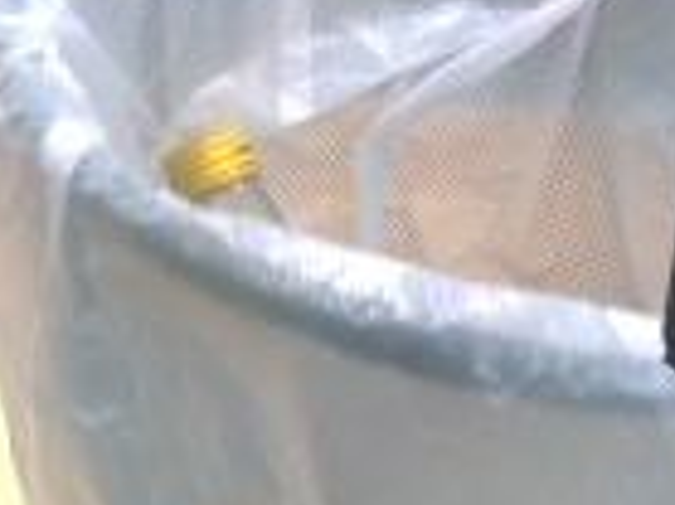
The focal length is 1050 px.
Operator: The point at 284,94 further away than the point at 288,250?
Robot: Yes.
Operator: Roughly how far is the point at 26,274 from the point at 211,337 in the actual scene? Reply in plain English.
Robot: Close to 4.6 centimetres.
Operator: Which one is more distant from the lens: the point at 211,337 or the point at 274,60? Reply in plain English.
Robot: The farther one is the point at 274,60.
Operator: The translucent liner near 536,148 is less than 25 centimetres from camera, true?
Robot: No.
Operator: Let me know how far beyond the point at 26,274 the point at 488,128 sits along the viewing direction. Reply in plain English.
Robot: 17.3 centimetres, approximately.
